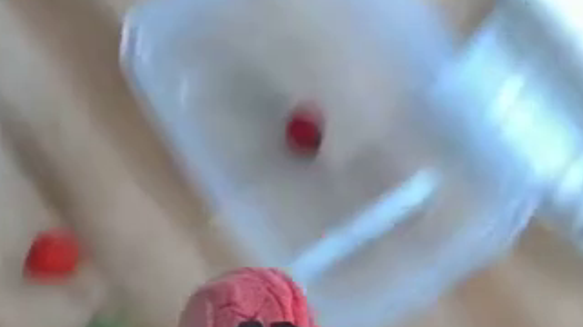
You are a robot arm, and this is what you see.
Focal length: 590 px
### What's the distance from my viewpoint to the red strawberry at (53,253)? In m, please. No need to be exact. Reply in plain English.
In this image, the depth of the red strawberry at (53,253) is roughly 0.28 metres.

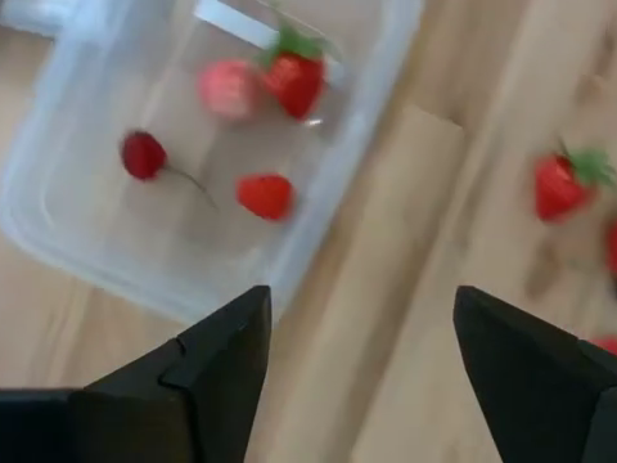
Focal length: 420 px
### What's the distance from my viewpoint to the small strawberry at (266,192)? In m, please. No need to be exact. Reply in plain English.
In this image, the depth of the small strawberry at (266,192) is roughly 0.21 metres.

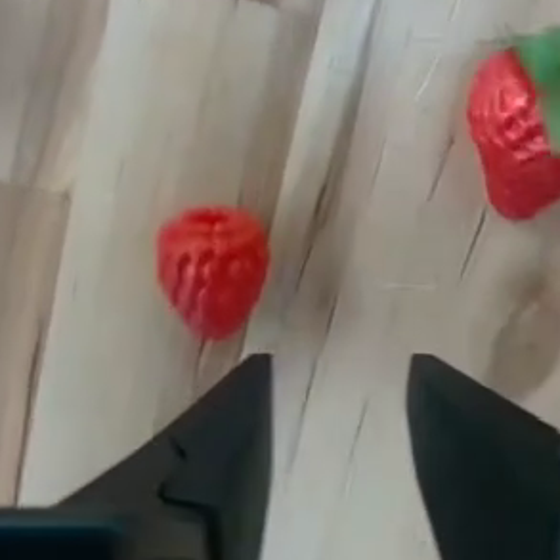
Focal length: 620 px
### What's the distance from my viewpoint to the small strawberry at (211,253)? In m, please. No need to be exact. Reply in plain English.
In this image, the depth of the small strawberry at (211,253) is roughly 0.12 metres.

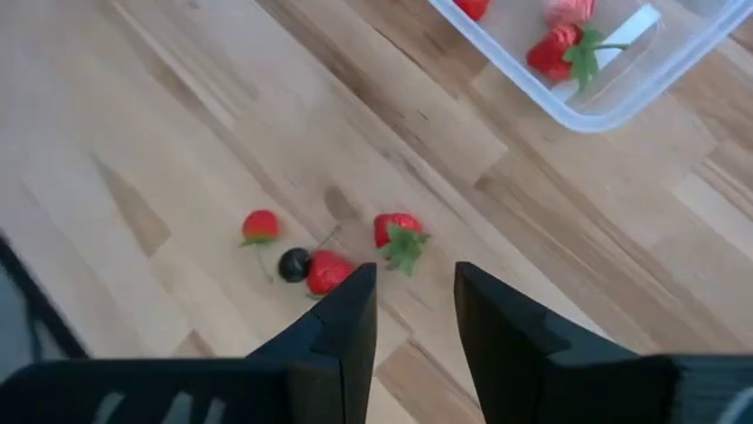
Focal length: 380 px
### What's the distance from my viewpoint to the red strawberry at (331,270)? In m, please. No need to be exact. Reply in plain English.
In this image, the depth of the red strawberry at (331,270) is roughly 0.26 metres.

